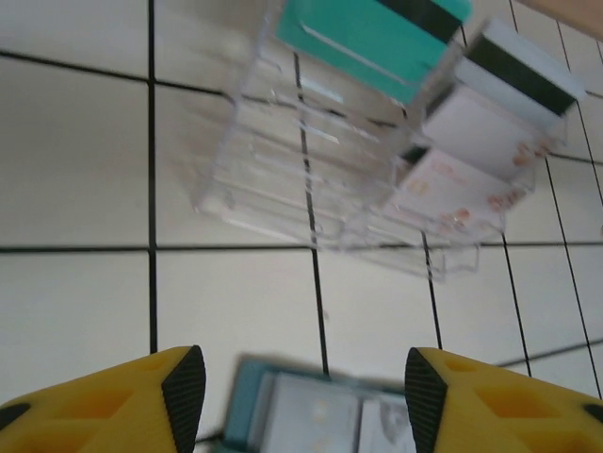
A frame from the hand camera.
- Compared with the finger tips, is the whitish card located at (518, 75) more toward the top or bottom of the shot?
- top
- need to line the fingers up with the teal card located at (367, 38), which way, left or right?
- right
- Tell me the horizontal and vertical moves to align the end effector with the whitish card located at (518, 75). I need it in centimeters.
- right: 12.0 cm; up: 5.7 cm
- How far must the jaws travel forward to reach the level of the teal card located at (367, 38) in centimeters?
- 14.2 cm
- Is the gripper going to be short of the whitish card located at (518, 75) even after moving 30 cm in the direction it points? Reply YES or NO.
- NO
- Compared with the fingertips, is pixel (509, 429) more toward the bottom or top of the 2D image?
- bottom
